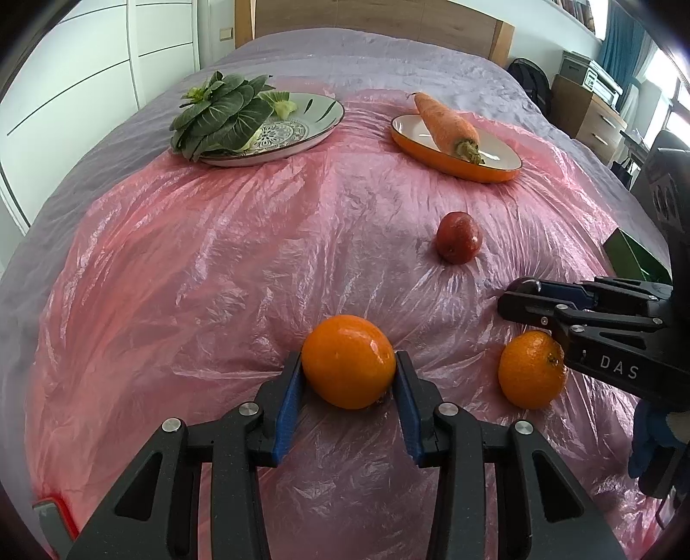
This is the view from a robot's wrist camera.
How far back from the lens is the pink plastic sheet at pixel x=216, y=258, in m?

0.137 m.

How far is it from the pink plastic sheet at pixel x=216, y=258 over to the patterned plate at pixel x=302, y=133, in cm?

22.3 cm.

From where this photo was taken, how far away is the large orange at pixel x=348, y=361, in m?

0.098 m.

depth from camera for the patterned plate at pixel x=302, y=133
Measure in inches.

10.9 in.

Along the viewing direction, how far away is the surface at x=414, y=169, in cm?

23.1 cm.

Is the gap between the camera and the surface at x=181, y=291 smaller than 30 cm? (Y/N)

Y.

